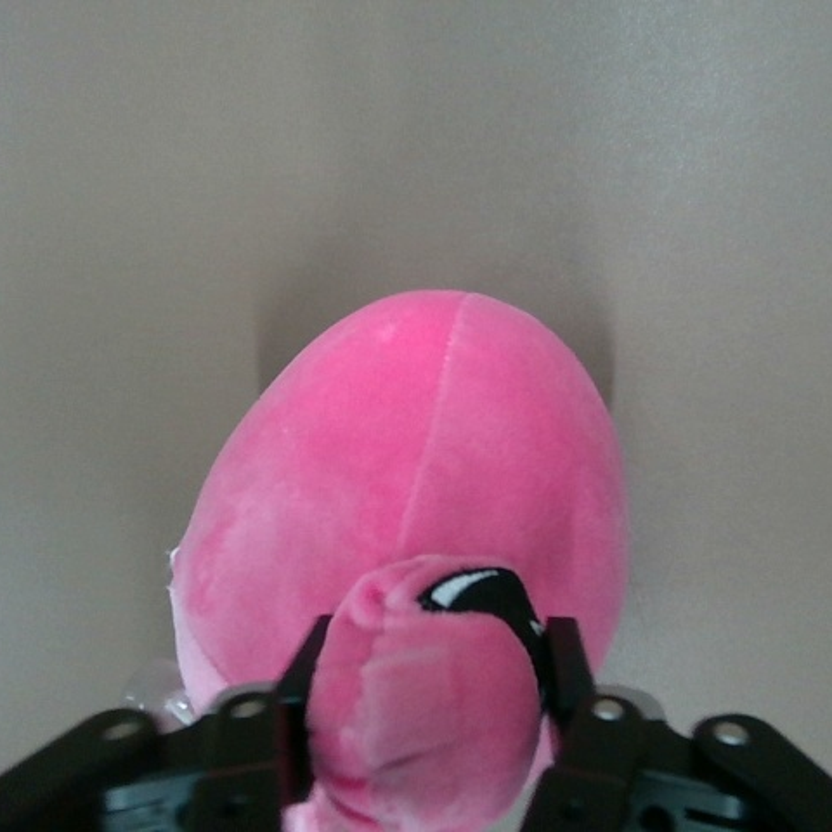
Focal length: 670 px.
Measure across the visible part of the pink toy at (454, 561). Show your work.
Real size ≈ 13.5 cm
Opposite edges: (174, 561), (624, 561)
Apparent size = 624 - 174 = 450 px
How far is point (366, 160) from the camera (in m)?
0.28
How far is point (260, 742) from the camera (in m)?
0.11
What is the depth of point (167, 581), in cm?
34.4
